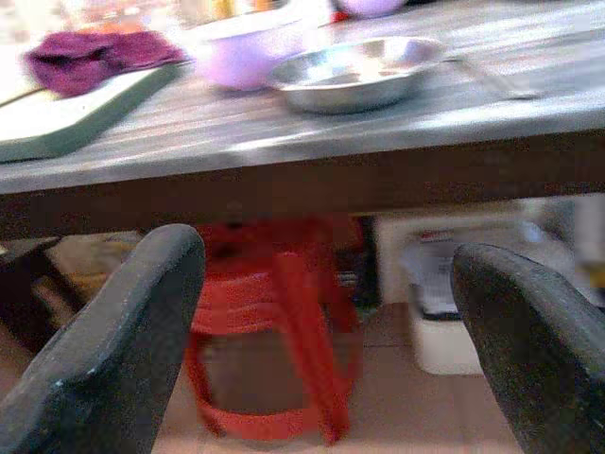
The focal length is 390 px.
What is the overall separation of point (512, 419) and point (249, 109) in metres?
0.371

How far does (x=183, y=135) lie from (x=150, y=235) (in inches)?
11.98

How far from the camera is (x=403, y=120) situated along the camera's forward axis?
1.014 ft

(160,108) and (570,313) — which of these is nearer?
(570,313)

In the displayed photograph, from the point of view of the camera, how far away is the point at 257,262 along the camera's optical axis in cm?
61.1

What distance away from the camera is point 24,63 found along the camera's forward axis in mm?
447

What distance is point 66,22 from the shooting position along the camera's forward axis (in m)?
0.891

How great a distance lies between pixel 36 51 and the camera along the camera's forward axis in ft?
1.468

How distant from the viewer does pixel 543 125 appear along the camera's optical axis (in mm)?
281

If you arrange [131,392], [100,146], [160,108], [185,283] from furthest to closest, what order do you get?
[160,108]
[100,146]
[185,283]
[131,392]

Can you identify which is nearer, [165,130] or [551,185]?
[551,185]

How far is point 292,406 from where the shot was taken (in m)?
0.883

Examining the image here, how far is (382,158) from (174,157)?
175mm

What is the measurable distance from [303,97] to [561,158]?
20.9 centimetres

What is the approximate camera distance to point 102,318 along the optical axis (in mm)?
62

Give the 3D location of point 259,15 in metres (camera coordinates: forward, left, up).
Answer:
(0.479, 0.060, 0.264)

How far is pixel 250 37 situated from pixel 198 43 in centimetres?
6.2

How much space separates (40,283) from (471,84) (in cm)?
91.7

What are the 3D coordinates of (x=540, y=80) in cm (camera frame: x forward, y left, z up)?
(33.3, -20.3, 12.7)

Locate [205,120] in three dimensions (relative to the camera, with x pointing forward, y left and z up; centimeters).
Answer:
(39.4, 10.4, 10.9)

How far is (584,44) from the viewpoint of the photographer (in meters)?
0.395

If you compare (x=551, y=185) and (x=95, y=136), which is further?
(x=95, y=136)

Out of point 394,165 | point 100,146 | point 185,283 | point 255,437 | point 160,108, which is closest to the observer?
point 185,283
